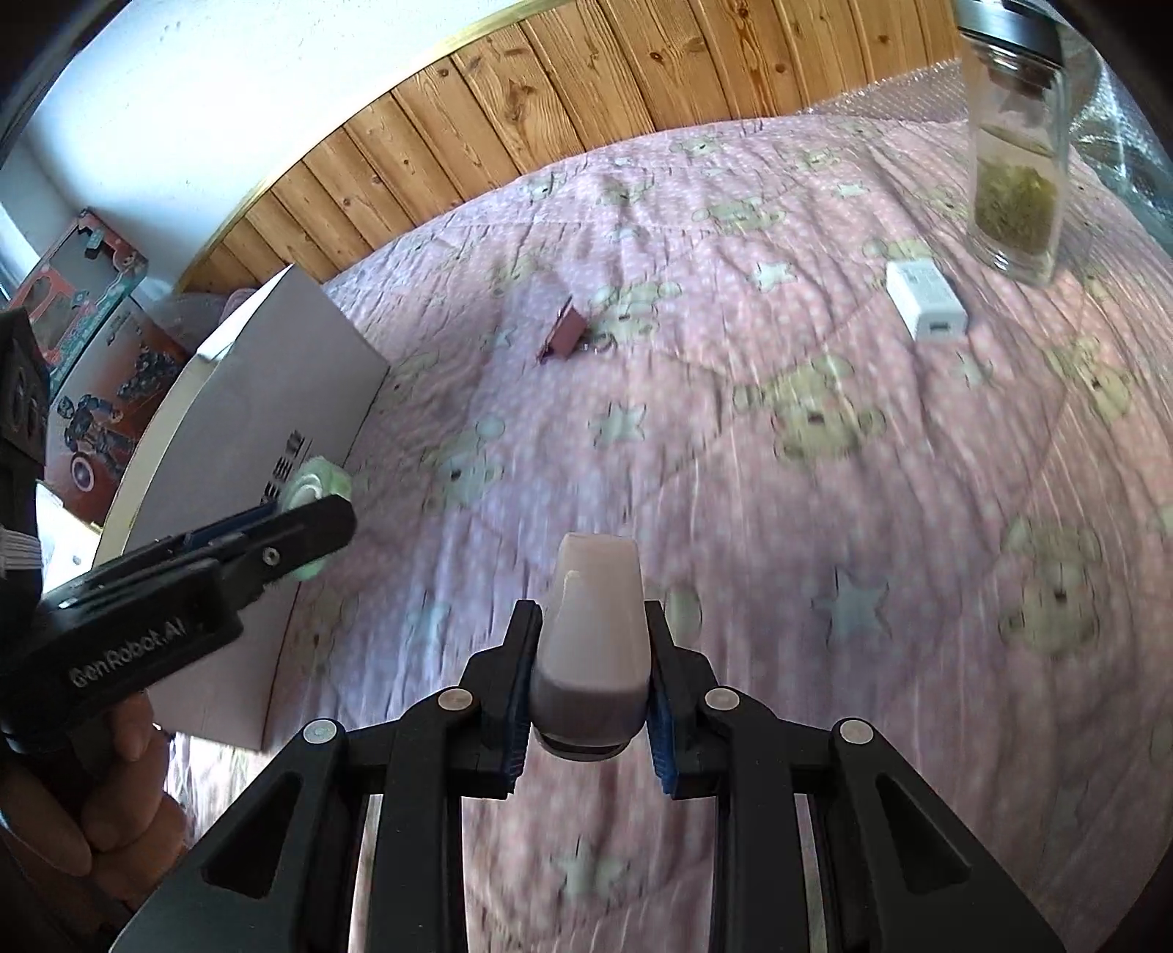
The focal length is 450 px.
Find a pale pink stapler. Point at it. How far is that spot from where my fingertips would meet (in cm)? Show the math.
Where the fingertips would meet: at (590, 621), depth ≈ 12.9 cm
Pale pink stapler: at (594, 616), depth ≈ 9.7 cm
Ahead = object depth - fingertip depth = 9.7 - 12.9 = -3.2 cm
Right of the fingertips ≈ 0.1 cm
Down from the fingertips ≈ -1.0 cm
Straight-line distance = √(ahead² + right² + down²) = √((-3.2)² + 0.1² + (-1.0)²) = 3.4 cm
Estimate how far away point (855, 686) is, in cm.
11.6
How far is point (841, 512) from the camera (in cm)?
14.5
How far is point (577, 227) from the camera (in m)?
0.33
